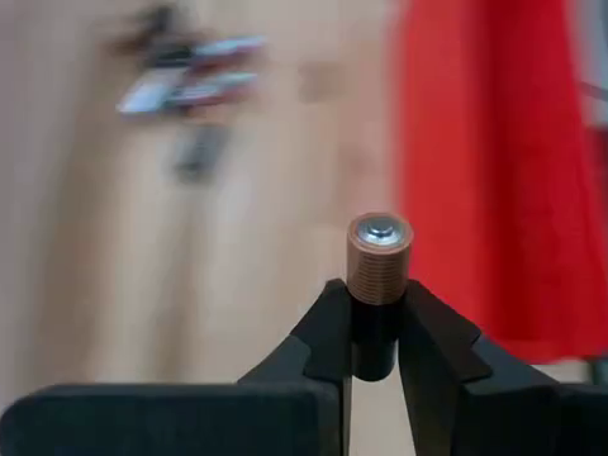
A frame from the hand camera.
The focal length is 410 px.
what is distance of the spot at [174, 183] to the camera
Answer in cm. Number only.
26.4
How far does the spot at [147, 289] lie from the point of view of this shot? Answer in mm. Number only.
247
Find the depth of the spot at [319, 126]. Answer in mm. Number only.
305
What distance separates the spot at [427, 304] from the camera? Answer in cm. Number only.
8.7
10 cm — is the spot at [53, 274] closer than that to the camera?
No.
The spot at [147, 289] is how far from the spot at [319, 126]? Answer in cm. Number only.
16.2
